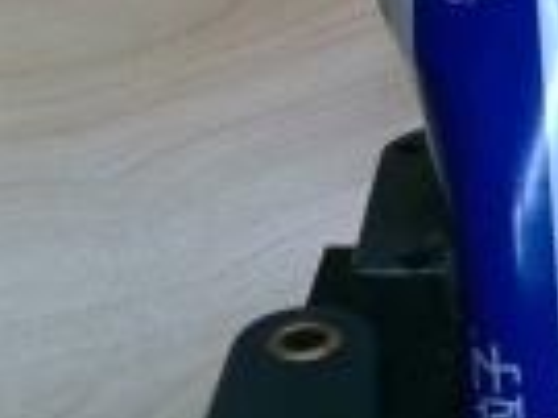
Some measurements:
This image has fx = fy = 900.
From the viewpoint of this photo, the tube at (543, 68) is 7.6 cm away.
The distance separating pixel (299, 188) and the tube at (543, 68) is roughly 15.3 cm.
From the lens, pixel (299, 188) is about 22.7 cm away.
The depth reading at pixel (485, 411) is 7.7 cm.
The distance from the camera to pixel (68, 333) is 21.1 cm.
